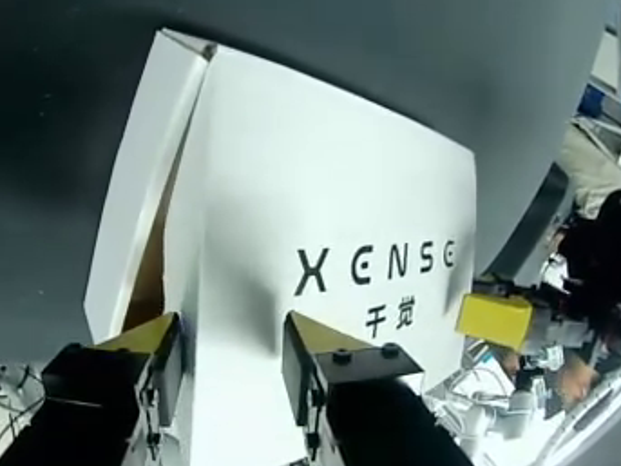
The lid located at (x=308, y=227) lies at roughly 0.134 metres from the camera.
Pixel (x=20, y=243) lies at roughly 0.127 metres from the camera.
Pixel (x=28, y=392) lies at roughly 0.759 metres from the camera.
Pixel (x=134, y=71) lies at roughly 0.117 metres from the camera.
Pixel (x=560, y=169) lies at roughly 0.914 metres from the camera.
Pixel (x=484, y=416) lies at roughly 1.194 metres from the camera.
